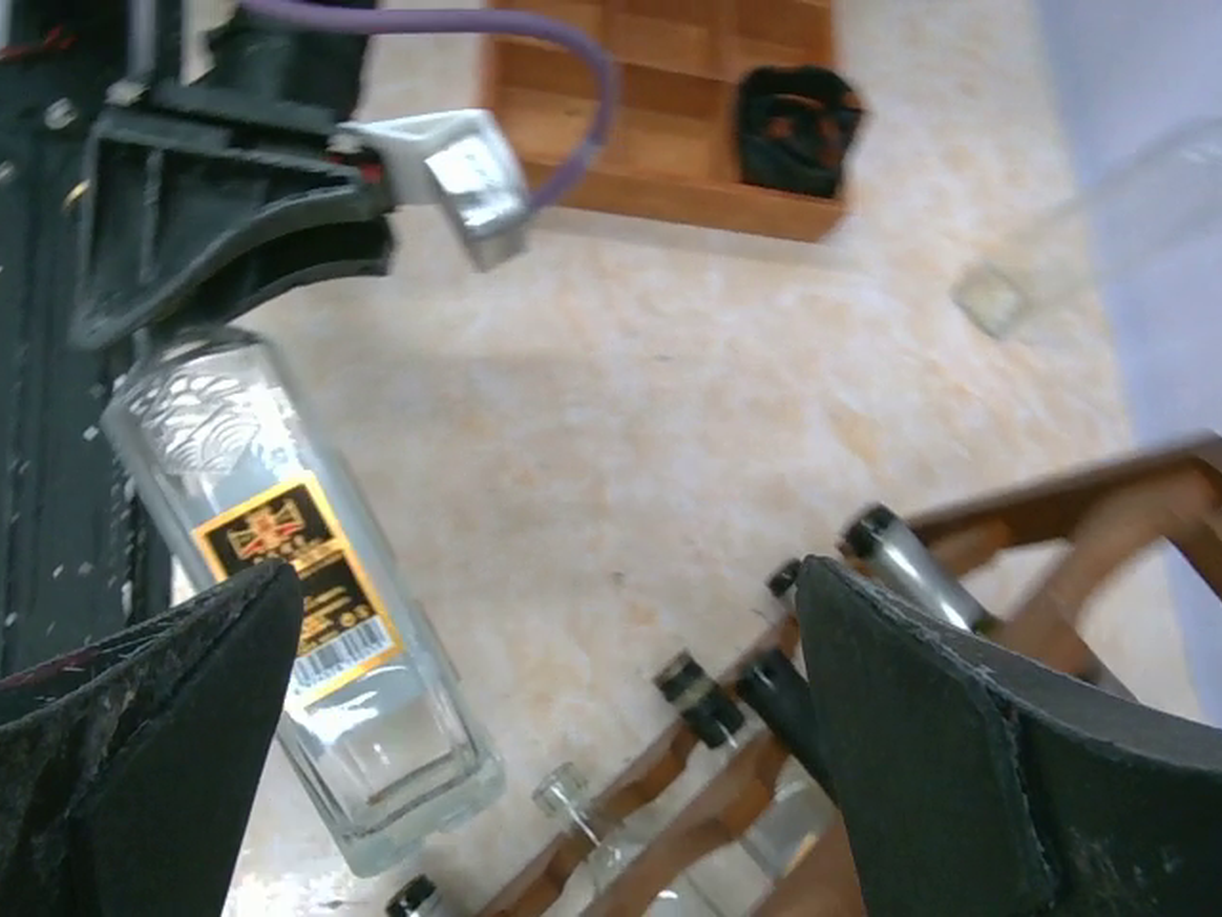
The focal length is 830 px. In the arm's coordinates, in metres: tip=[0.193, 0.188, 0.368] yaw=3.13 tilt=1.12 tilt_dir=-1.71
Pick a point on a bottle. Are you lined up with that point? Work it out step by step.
Bottle: at (247, 488)
Going straight down, the gripper lands at: (409, 636)
Error right in the image: about -0.073 m
Error up in the image: about 0.045 m
Image right, in the arm's axes = (cos(yaw), sin(yaw)) = (cos(3.13), sin(3.13)) = (-1.000, 0.012)
Image up, in the arm's axes = (-sin(yaw), cos(yaw)) = (-0.012, -1.000)
Move = error right * image right + error up * image up = -0.073 * (-1.000, 0.012) + 0.045 * (-0.012, -1.000) = (0.072, -0.046) m
Target = tip + move = (0.193, 0.188) + (0.072, -0.046) = (0.265, 0.142) m
Distance to move = sqrt(0.072^2 + (-0.046)^2) = 0.085 m
Lined up (within 0.02 m)? 0.085 >= 0.02, so no
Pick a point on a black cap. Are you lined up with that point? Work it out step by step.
Black cap: at (865, 533)
Going straight down, the gripper lands at: (409, 636)
Error right in the image: about 0.213 m
Error up in the image: about 0.047 m
Image right, in the arm's axes = (cos(yaw), sin(yaw)) = (cos(3.13), sin(3.13)) = (-1.000, 0.012)
Image up, in the arm's axes = (-sin(yaw), cos(yaw)) = (-0.012, -1.000)
Move = error right * image right + error up * image up = 0.213 * (-1.000, 0.012) + 0.047 * (-0.012, -1.000) = (-0.214, -0.044) m
Target = tip + move = (0.193, 0.188) + (-0.214, -0.044) = (-0.021, 0.144) m
Distance to move = sqrt((-0.214)^2 + (-0.044)^2) = 0.218 m
Lined up (within 0.02 m)? 0.218 >= 0.02, so no
